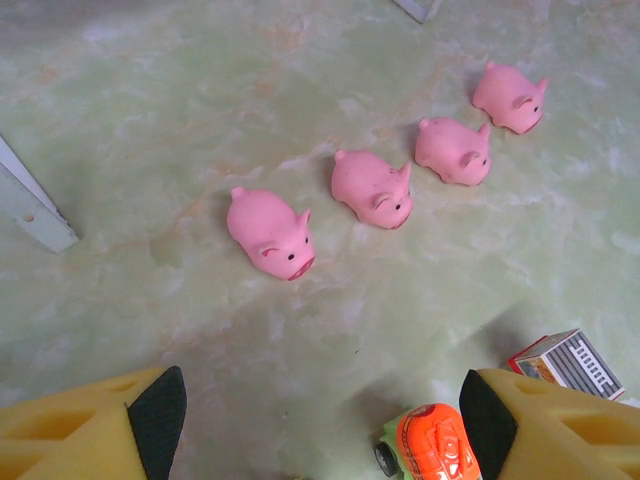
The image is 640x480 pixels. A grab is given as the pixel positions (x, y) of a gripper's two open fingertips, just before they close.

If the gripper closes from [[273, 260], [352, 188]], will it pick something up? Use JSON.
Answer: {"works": false, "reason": "finger_hits_object"}

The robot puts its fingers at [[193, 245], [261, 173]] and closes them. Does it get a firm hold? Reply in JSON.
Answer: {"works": false, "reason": "slips"}

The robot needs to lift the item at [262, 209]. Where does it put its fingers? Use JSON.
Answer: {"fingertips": [[231, 277], [302, 204]]}

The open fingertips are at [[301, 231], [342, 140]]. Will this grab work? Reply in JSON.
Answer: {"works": false, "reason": "slips"}

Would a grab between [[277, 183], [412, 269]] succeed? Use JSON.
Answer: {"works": false, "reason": "slips"}

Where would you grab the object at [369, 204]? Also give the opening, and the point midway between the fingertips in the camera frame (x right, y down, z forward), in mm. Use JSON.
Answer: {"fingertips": [[306, 153], [431, 238]], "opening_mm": 83, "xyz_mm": [26, -25, 215]}

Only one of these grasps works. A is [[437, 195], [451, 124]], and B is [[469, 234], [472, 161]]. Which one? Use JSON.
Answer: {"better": "A", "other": "finger_hits_object"}

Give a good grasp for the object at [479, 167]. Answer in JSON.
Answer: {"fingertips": [[390, 158], [495, 153]]}

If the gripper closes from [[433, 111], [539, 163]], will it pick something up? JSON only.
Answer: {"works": false, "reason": "misses"}

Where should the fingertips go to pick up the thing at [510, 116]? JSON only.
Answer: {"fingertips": [[454, 78], [551, 133]]}

